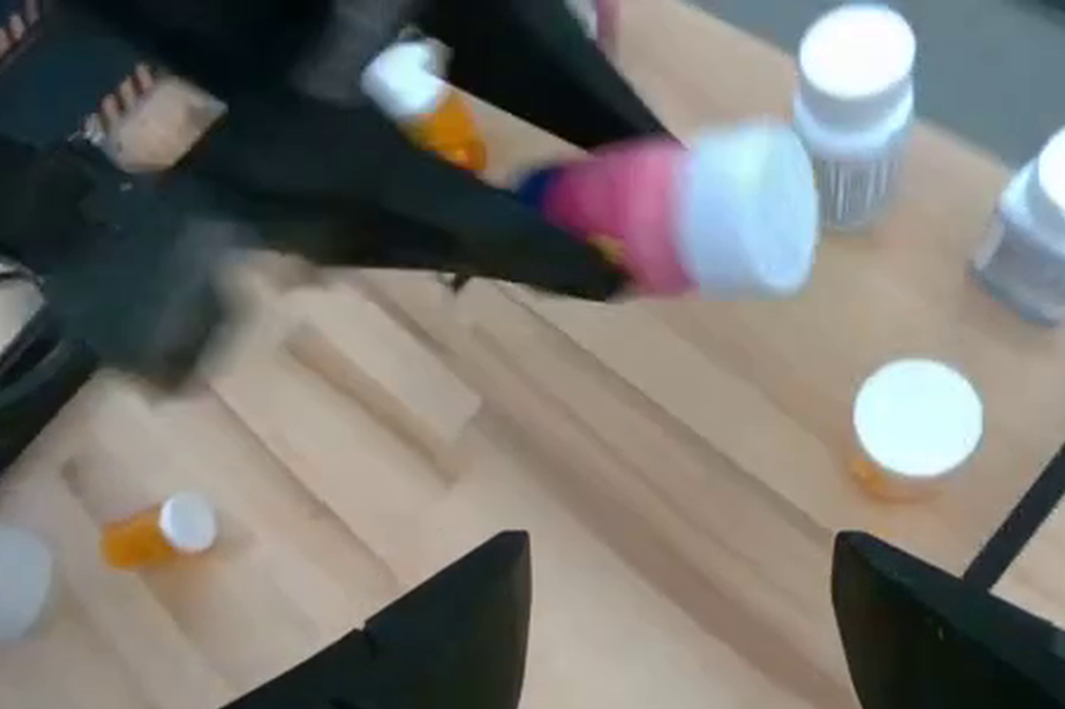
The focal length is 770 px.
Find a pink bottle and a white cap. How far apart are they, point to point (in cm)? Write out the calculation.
Pink bottle: at (700, 210), depth ≈ 17.6 cm
White cap: at (748, 189), depth ≈ 17.1 cm
Gap across the image ≈ 1.0 cm
Depth gap = 17.6 − 17.1 = 0.5 cm
Distance = √(gap across the image² + depth gap²) = √(1.0² + 0.5²) = 1.1 cm
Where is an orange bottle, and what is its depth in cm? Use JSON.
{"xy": [406, 85], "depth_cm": 38.1}
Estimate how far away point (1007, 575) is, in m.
0.454
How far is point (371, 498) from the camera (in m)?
0.560
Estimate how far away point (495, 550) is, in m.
0.097
